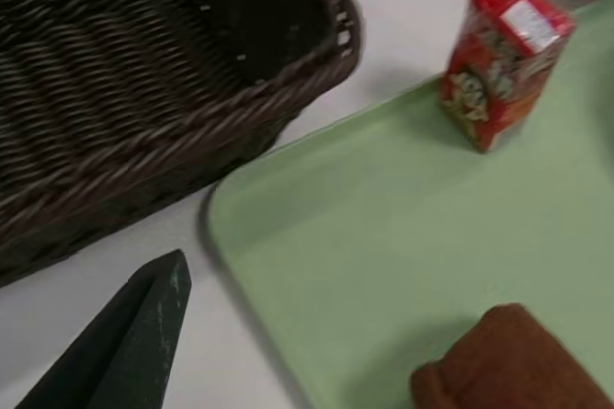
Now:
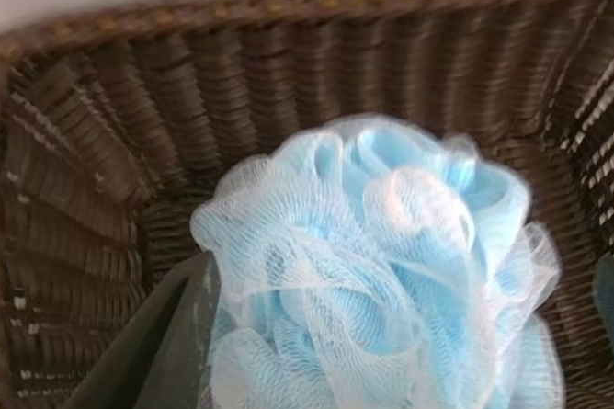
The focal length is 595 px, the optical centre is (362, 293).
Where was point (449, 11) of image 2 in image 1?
out of view
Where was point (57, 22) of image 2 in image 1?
out of view
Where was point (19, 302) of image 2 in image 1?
out of view
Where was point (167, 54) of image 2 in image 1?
out of view
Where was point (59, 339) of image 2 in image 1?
out of view
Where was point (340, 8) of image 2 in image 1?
out of view
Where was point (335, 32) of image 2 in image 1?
out of view
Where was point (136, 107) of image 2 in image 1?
out of view
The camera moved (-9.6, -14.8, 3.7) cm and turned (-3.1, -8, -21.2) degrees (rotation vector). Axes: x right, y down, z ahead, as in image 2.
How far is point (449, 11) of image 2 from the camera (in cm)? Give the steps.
In image 1: out of view, so can't triangulate
Depth ~ 23.7 cm
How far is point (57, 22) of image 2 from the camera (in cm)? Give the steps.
In image 1: out of view, so can't triangulate
Depth ~ 21.6 cm
